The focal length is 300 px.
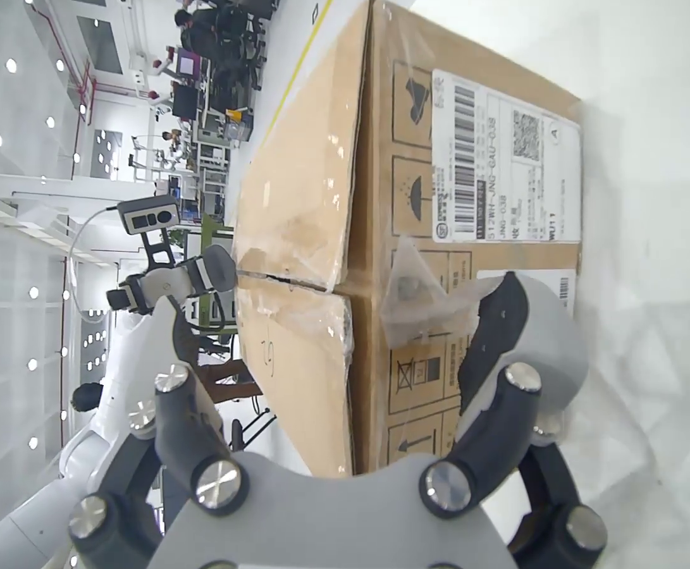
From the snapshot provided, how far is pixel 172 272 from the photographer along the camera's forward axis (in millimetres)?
373

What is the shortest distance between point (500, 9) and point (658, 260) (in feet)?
0.74

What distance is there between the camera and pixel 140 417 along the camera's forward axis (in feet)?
0.25

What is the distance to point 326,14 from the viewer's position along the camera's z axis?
211.8cm

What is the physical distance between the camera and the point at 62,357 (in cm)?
534.8

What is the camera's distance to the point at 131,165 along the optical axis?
545.5cm

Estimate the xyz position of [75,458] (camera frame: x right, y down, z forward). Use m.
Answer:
(-0.421, 0.272, 0.444)

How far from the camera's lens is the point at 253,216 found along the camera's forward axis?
0.974ft

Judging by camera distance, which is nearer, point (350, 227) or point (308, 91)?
point (350, 227)

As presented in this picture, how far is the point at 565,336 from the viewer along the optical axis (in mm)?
80

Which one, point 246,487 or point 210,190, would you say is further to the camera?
point 210,190

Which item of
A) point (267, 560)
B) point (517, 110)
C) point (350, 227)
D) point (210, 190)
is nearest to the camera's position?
point (267, 560)

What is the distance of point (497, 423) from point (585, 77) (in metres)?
0.23

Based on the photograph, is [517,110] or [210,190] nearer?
[517,110]

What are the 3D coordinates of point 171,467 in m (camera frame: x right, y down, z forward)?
(-0.038, 0.040, 0.064)

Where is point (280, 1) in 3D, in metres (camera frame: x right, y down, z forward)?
(-0.734, -3.150, 3.146)

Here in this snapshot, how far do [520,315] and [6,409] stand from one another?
6.87 metres

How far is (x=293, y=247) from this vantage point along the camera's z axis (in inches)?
7.15

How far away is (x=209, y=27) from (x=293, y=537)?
485.6 cm

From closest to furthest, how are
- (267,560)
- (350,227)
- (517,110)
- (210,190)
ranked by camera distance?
(267,560) < (350,227) < (517,110) < (210,190)

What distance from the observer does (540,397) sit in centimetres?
7.8

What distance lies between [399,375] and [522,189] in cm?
12.1

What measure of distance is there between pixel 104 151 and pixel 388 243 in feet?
24.28
